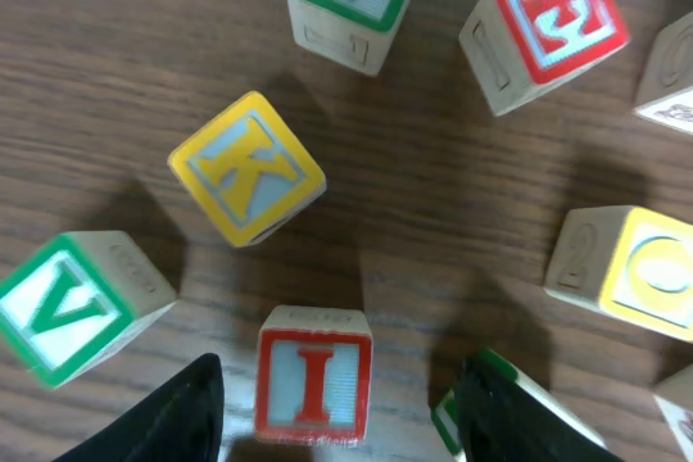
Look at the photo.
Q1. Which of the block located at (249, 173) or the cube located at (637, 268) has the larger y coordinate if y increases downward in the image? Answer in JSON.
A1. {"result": "the cube"}

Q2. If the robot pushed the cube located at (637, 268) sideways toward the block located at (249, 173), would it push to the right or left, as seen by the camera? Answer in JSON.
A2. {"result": "left"}

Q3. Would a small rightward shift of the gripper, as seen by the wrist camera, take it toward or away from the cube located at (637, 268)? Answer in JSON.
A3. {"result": "toward"}

